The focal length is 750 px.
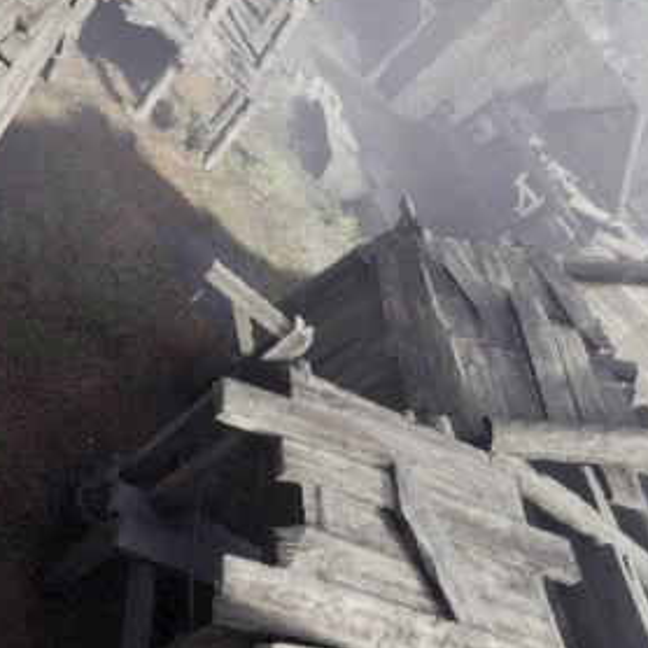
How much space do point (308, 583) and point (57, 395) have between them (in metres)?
8.01

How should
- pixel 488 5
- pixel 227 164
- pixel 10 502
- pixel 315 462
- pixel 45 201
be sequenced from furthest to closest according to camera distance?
pixel 488 5
pixel 227 164
pixel 45 201
pixel 10 502
pixel 315 462

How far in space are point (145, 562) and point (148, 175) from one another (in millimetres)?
12478

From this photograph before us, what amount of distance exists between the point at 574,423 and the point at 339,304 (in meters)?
4.46

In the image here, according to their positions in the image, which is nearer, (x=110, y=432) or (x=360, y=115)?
(x=110, y=432)

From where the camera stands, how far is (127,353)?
1382 cm

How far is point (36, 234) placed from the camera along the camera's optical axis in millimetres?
13676

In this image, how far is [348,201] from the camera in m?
28.0

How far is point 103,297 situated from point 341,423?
7998 millimetres

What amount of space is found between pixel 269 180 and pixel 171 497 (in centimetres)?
1628

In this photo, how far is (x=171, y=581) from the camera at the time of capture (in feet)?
36.8

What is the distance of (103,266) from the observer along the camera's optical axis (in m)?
15.0

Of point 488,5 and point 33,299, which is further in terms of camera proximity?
point 488,5

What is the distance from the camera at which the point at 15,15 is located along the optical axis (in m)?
8.17

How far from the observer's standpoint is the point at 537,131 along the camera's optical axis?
114 feet

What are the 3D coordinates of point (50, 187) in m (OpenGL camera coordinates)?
(-5.65, 2.76, -15.00)

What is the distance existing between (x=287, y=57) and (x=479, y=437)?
96.2 feet

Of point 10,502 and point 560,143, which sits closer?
point 10,502

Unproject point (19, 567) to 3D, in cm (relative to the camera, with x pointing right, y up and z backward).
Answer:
(-414, -332, -944)

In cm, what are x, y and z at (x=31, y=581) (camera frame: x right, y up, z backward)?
(-397, -349, -940)

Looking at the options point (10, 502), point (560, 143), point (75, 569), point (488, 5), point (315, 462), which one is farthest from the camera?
point (488, 5)

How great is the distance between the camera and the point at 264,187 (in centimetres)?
2338

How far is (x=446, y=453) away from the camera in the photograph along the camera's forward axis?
7.95m
